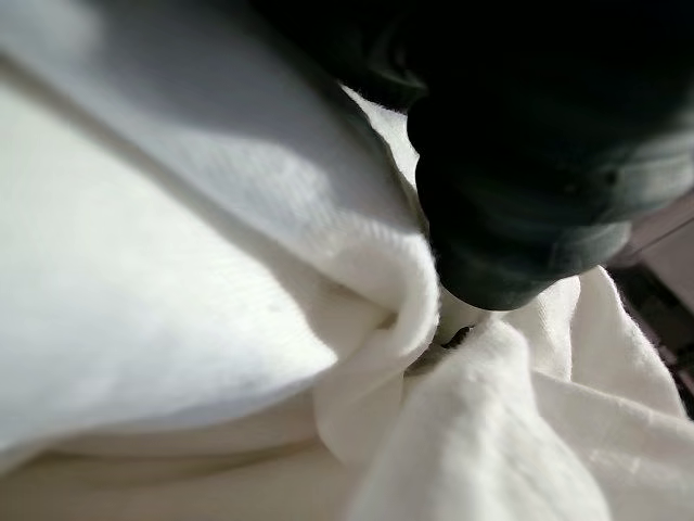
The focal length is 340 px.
Prompt: Distance from camera to pixel (100, 379): does it exceed 3 centimetres? Answer yes or no.
Response: Yes.

Prompt: How far is pixel (50, 456) from me, looking through this camera? Round it.
Response: 7 centimetres.

Prompt: Camera-to-pixel (208, 132) range? Round it.
Response: 6 centimetres.

Prompt: What's the distance from my viewpoint to pixel (153, 116)? Round it.
Response: 5 centimetres.

Prompt: Is the gap between the camera and pixel (18, 276) smaller than 2 centimetres? Answer yes or no.
Response: No.

Prompt: Give me the depth of pixel (489, 274). Round it.
Response: 6 centimetres.

